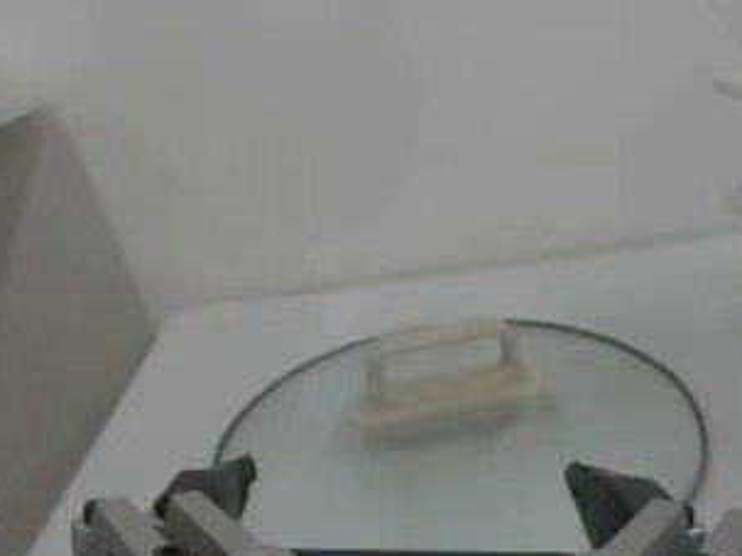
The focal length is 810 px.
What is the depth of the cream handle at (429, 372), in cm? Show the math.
Actual size ≈ 9.0 cm
Edges: (366, 385), (523, 354)
Size in pixels = sqrt((523 - 366)^2 + (385 - 354)^2) = 160 px
Distance from the camera = focal length * actual size / size in pixels = 810 * 9.0 / 160 = 45.6 cm
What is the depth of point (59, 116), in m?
0.66
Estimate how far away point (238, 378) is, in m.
0.57
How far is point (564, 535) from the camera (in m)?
0.38
